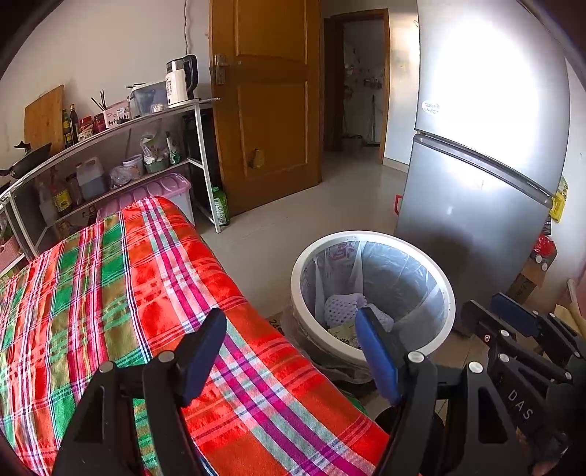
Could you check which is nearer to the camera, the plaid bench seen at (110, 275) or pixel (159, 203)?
The plaid bench seen at (110, 275)
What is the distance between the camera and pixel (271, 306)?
849 mm
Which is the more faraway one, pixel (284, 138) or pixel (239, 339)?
Pixel (284, 138)
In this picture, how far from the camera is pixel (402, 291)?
377 mm
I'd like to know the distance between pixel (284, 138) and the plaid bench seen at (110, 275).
1308 mm
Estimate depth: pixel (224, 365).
161 mm
